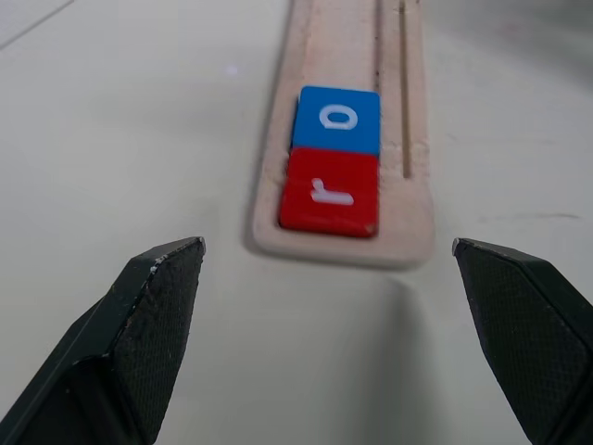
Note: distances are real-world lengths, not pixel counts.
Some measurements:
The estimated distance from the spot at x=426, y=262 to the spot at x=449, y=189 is 2.9 cm.
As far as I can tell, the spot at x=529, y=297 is 6.9 cm from the camera.
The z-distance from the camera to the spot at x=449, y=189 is 12.4 cm.
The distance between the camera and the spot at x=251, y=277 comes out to 10.9 cm.
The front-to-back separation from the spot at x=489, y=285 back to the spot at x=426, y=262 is 2.8 cm.
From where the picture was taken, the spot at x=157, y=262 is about 7.3 cm away.
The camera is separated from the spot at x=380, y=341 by 10.2 cm.
